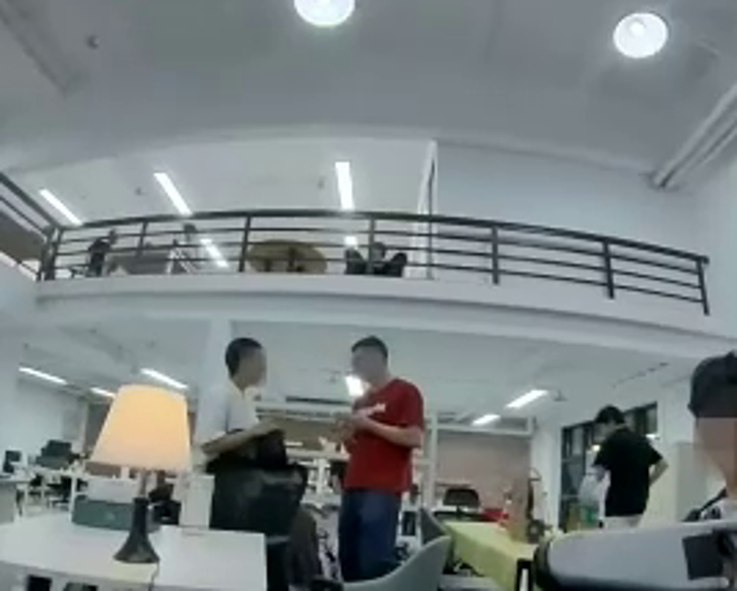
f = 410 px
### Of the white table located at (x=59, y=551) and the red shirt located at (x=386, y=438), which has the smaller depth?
the white table

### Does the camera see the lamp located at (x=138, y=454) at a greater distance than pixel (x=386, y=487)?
no

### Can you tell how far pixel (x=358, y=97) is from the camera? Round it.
477 cm

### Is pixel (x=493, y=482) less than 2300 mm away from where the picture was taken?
no

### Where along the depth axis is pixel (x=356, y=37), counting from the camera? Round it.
435 cm

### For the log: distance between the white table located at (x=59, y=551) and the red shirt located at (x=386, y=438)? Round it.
170 cm

